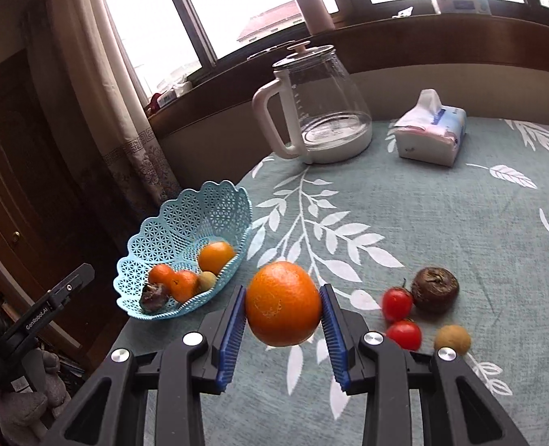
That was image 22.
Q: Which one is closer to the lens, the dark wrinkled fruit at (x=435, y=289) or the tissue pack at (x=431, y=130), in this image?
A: the dark wrinkled fruit
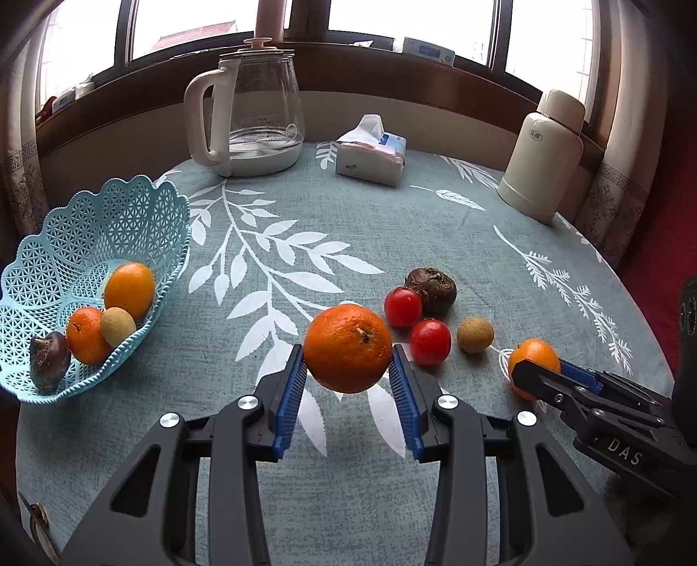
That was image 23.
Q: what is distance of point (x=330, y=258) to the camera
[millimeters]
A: about 230 mm
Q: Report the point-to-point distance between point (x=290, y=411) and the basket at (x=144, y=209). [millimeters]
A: about 230 mm
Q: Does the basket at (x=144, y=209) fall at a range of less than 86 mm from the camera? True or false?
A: false
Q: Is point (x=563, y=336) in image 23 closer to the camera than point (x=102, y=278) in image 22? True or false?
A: true
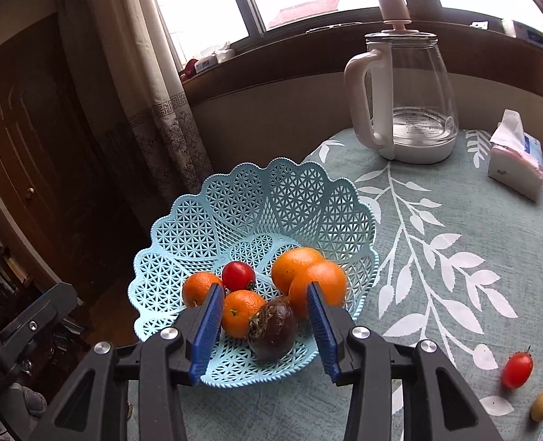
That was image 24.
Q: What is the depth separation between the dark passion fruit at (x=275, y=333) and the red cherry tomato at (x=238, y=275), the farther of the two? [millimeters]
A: about 69 mm
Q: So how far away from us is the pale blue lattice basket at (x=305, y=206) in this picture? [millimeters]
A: about 238 mm
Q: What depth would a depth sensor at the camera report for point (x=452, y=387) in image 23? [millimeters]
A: about 159 mm
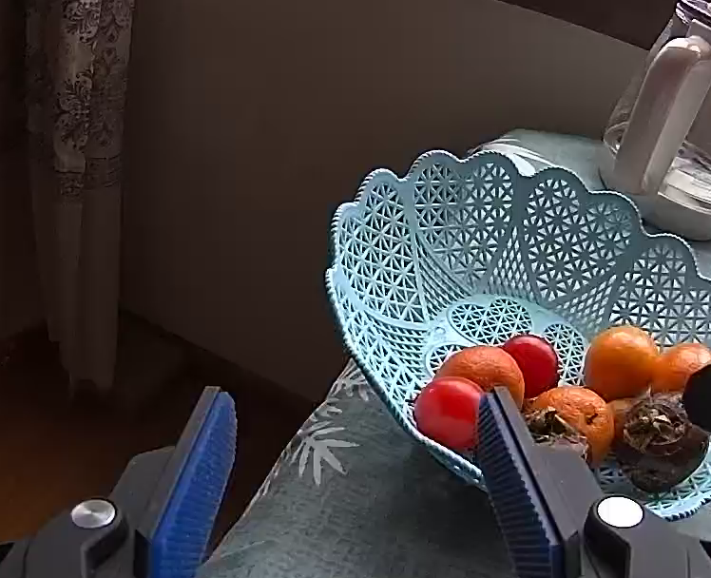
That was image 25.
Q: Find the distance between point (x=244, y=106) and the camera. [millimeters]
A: about 818 mm
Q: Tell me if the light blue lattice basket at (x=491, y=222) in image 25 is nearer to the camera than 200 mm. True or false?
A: false
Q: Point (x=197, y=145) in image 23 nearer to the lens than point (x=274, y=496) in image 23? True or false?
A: false
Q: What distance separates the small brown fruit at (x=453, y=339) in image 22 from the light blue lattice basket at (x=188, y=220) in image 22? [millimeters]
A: about 370 mm
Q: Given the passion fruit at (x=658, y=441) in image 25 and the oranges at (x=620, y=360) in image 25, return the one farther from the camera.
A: the oranges
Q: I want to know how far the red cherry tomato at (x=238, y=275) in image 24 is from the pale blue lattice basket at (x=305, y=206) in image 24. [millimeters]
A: about 97 mm
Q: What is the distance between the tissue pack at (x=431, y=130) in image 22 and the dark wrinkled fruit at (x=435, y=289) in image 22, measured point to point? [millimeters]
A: about 235 mm
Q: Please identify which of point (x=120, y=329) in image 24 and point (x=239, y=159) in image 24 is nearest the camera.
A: point (x=239, y=159) in image 24
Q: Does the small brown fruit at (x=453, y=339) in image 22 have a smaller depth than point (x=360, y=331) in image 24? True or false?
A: false
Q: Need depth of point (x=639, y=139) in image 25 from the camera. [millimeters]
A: about 390 mm
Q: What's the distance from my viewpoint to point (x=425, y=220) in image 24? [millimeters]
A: about 207 mm
